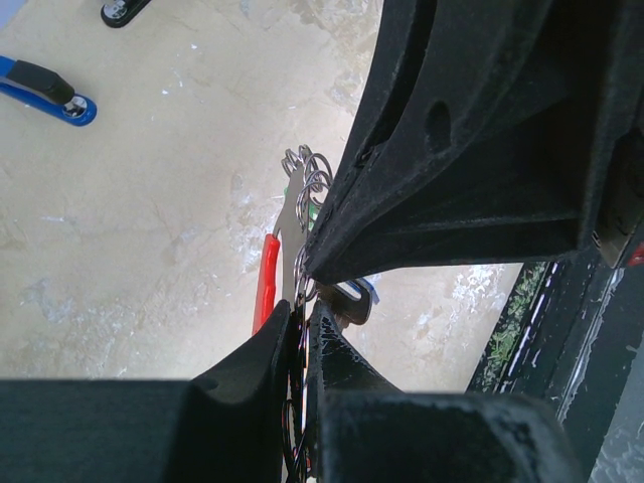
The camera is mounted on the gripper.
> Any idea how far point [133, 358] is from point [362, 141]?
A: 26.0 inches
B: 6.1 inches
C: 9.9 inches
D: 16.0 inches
D
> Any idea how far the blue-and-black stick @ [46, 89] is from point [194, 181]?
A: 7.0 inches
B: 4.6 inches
A
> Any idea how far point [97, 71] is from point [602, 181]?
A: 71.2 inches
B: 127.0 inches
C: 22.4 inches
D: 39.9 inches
C
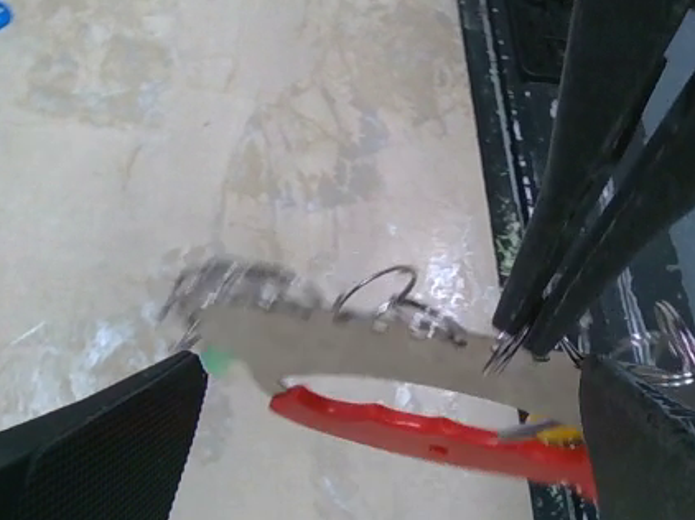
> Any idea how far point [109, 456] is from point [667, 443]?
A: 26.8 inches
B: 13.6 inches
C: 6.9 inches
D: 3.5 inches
D
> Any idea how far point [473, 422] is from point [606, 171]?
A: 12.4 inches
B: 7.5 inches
A
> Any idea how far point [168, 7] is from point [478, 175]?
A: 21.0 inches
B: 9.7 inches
B
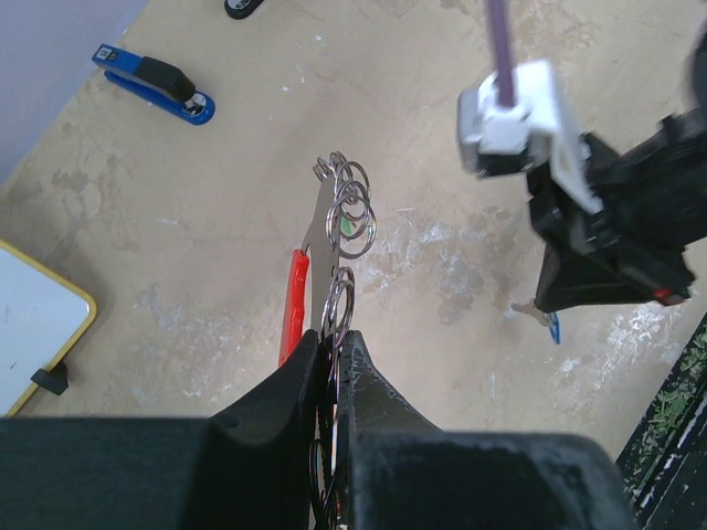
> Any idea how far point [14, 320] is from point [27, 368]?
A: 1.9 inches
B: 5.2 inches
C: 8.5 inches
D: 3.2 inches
A
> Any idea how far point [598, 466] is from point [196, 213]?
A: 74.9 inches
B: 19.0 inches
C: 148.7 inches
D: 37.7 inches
B
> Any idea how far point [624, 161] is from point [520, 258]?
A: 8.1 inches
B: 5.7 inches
A
